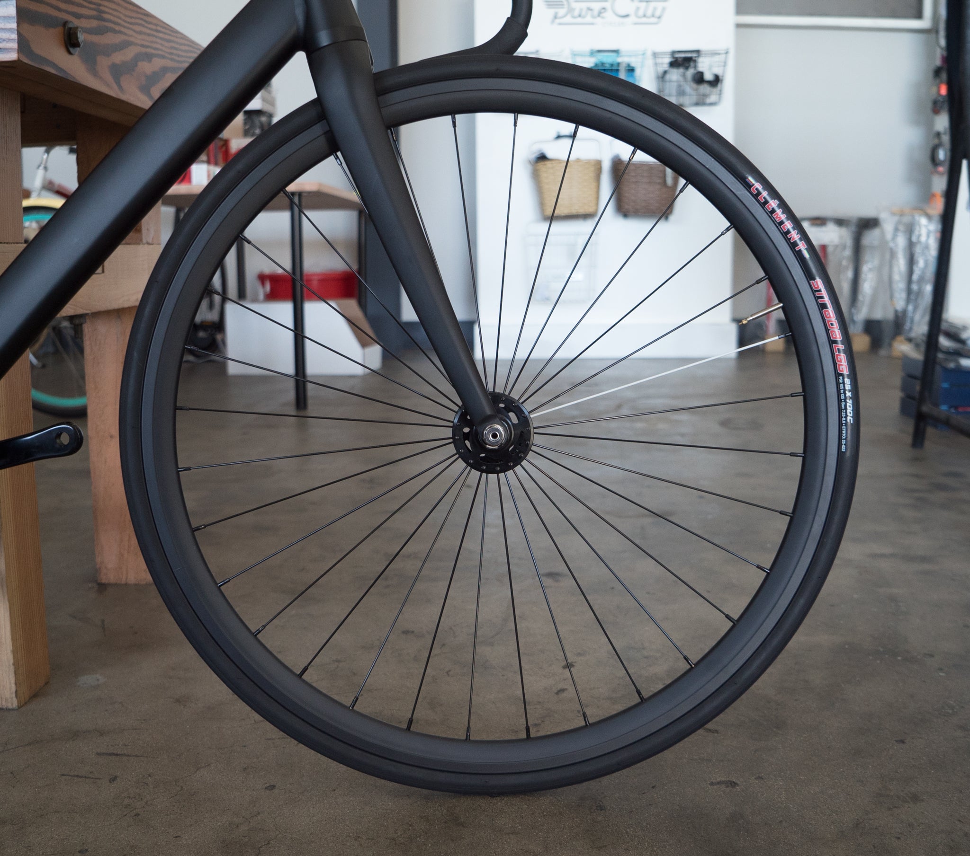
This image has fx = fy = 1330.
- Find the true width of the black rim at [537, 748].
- 62.3 cm
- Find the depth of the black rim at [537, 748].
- 114.5 cm
